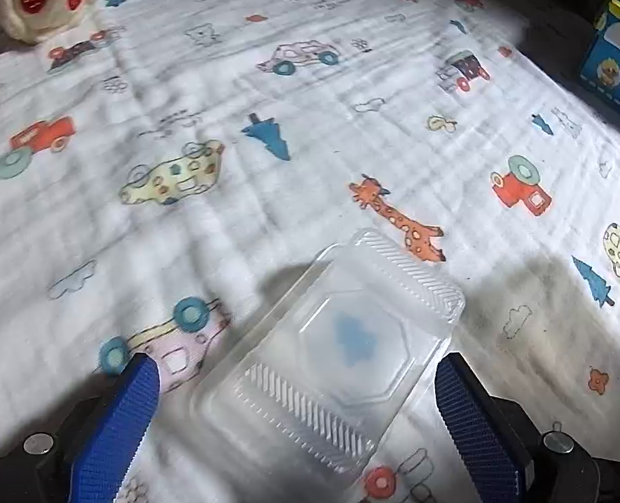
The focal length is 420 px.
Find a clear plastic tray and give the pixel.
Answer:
(336, 354)

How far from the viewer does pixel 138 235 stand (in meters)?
0.15

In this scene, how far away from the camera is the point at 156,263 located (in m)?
0.15

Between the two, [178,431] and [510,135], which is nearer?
[178,431]

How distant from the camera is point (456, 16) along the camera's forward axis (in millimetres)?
304

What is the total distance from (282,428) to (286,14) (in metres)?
0.25

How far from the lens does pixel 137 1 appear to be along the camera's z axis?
9.76 inches

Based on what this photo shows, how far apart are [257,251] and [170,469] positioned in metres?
0.08

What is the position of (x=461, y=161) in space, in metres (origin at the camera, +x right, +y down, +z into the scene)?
(0.077, -0.045, 0.201)

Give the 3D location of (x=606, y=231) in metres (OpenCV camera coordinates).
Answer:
(0.166, -0.010, 0.194)

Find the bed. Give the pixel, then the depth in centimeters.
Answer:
(226, 69), 21.3 centimeters

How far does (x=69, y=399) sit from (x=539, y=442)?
0.13 m

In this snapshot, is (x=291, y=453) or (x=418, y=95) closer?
(x=291, y=453)

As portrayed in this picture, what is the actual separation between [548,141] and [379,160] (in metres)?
0.12

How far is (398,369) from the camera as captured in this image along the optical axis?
5.49 inches

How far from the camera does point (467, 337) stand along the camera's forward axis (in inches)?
5.89

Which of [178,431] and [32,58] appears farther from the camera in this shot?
[32,58]

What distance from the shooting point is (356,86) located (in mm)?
220

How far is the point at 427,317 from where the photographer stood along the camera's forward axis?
15.2 cm
